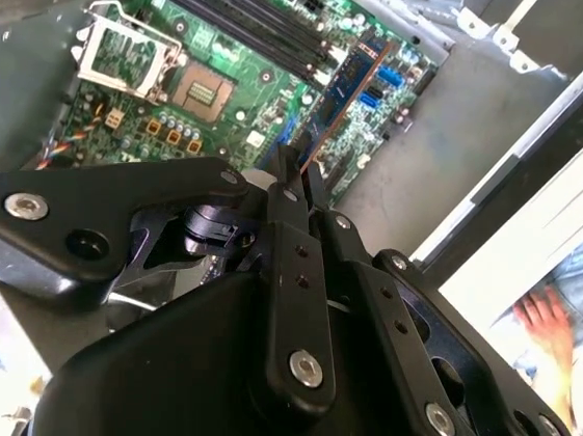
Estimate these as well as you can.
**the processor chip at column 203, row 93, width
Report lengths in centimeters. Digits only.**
4.1

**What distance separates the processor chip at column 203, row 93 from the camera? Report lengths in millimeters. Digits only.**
334

